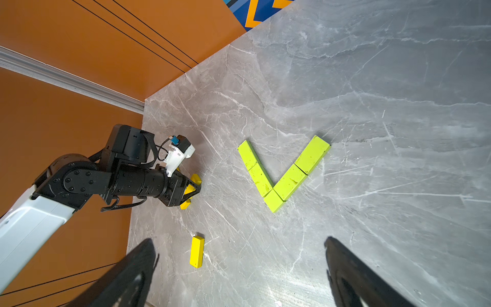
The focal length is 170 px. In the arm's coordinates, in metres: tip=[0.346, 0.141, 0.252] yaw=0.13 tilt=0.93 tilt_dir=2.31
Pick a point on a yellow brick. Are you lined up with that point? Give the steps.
Yellow brick: pixel (259, 176)
Going straight down, the gripper lands at: (330, 215)
Offset right in the image ≈ -0.121 m
Offset up in the image ≈ 0.066 m
Image right, in the arm's axes = (cos(yaw), sin(yaw)) = (cos(0.13), sin(0.13)) = (0.992, 0.130)
Image up, in the arm's axes = (-sin(yaw), cos(yaw)) = (-0.130, 0.992)
Move = offset right × image right + offset up × image up = -0.121 × (0.992, 0.130) + 0.066 × (-0.130, 0.992) = (-0.129, 0.050) m
Goal = tip + move = (0.346, 0.141) + (-0.129, 0.050) = (0.217, 0.191) m
Distance to move = √((-0.129)² + 0.050²) = 0.138 m
Lined up (within 0.02 m)? 0.138 ≥ 0.02, so no
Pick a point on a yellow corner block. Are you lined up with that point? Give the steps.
Yellow corner block: pixel (294, 177)
Going straight down, the gripper lands at: (330, 215)
Offset right in the image ≈ -0.050 m
Offset up in the image ≈ 0.060 m
Image right, in the arm's axes = (cos(yaw), sin(yaw)) = (cos(0.13), sin(0.13)) = (0.992, 0.130)
Image up, in the arm's axes = (-sin(yaw), cos(yaw)) = (-0.130, 0.992)
Move = offset right × image right + offset up × image up = -0.050 × (0.992, 0.130) + 0.060 × (-0.130, 0.992) = (-0.057, 0.053) m
Goal = tip + move = (0.346, 0.141) + (-0.057, 0.053) = (0.289, 0.194) m
Distance to move = √((-0.057)² + 0.053²) = 0.078 m
Lined up (within 0.02 m)? 0.078 ≥ 0.02, so no
